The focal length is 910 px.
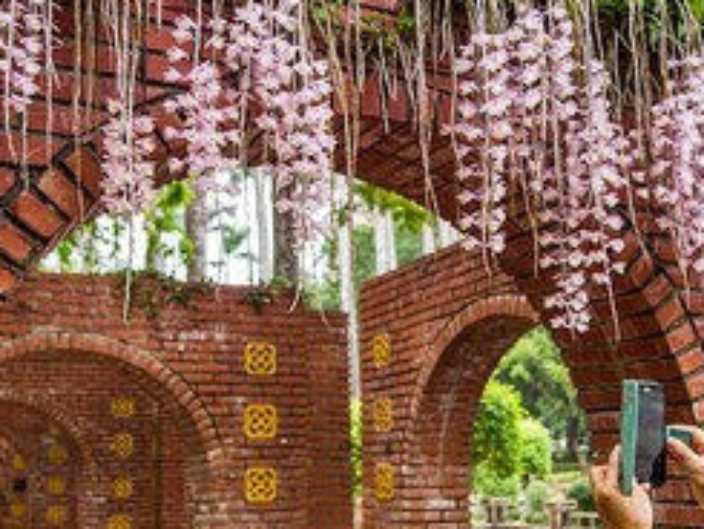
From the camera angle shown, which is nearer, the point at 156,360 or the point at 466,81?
the point at 466,81

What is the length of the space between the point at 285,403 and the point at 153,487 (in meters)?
4.90

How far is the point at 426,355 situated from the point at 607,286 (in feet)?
12.3

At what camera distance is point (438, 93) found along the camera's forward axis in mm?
2747

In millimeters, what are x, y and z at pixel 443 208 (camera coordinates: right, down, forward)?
(324, -194, 3239)

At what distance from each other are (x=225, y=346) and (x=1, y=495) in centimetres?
1319

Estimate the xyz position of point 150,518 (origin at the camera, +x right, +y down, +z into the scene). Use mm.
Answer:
(-2597, 3290, 11660)

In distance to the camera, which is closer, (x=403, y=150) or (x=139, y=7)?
(x=139, y=7)

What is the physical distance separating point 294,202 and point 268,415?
5437mm

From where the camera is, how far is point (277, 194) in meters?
2.48

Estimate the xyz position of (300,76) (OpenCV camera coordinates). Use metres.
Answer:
(-0.14, -0.50, 2.48)

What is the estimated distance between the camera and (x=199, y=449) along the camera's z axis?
7.50m

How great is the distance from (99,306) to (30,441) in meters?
7.35

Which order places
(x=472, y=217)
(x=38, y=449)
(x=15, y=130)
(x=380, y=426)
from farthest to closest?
(x=38, y=449)
(x=380, y=426)
(x=472, y=217)
(x=15, y=130)

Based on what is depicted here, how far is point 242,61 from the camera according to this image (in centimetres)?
238

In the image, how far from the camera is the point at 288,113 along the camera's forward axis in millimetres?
2254

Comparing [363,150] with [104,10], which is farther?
[363,150]

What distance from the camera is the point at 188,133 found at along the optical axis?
219cm

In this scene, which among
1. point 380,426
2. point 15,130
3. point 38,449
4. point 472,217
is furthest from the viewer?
point 38,449

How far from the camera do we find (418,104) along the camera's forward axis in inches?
105

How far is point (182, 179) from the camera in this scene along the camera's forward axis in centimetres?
246

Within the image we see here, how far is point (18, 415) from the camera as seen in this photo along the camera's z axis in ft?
46.2

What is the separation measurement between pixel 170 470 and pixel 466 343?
22.2ft
